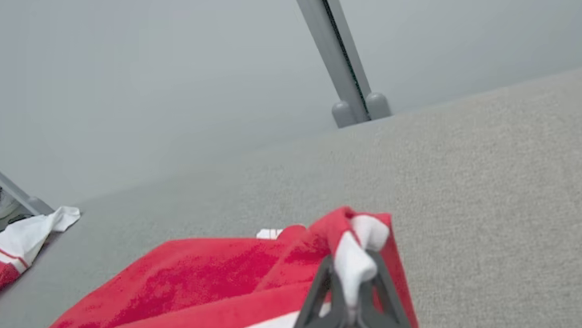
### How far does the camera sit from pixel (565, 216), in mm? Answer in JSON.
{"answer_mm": 224}

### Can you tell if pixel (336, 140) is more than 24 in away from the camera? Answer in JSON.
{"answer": false}

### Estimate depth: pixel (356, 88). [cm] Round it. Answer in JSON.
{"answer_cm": 77}

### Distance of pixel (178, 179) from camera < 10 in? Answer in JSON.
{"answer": false}

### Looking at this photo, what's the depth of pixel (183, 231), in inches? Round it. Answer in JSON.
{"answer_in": 16}

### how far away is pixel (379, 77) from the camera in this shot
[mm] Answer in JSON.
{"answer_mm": 735}

